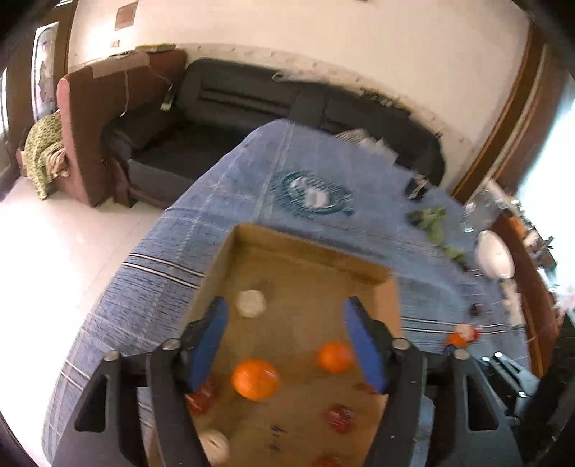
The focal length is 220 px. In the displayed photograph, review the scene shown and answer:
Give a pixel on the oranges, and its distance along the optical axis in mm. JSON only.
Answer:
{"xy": [256, 379], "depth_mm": 146}

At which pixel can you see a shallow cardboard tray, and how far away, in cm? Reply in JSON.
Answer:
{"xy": [308, 247], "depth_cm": 25.4}

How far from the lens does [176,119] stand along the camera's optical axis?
110.9 centimetres

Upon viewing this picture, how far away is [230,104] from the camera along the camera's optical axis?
44.43 inches

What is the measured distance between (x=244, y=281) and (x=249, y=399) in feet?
0.406

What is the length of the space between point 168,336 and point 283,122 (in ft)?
1.898

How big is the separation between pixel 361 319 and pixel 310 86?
4.366ft

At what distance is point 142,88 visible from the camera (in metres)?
0.876

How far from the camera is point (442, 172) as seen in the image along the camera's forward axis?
3.798ft

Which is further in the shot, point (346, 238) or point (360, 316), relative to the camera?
point (346, 238)

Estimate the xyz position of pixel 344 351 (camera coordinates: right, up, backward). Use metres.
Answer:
(0.055, -0.103, -0.184)

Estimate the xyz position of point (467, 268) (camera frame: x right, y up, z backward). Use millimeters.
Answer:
(406, -60, -370)

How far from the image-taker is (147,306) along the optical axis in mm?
178

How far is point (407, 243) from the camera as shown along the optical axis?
0.357 m

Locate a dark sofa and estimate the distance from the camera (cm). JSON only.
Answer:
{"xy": [251, 107], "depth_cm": 112.9}

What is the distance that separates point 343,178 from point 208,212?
0.988ft

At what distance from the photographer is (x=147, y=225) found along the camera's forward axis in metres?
1.117

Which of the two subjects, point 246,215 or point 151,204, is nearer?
point 246,215

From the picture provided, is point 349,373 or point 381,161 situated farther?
point 381,161

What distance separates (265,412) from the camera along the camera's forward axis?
0.150 metres
